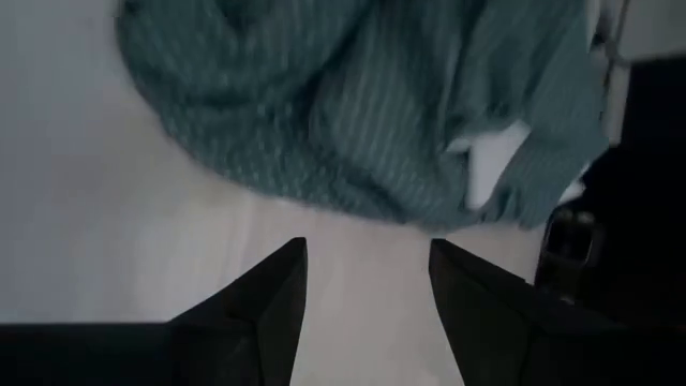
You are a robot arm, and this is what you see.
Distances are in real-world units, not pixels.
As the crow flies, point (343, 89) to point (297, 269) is 125 millimetres.
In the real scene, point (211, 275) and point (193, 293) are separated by 14 millimetres, point to point.
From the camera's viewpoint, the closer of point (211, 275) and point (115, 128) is point (115, 128).
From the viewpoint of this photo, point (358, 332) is 267 millimetres away.
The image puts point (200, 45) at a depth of 168 millimetres.
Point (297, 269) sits 85 millimetres from the camera.
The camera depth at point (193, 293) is 200 millimetres.
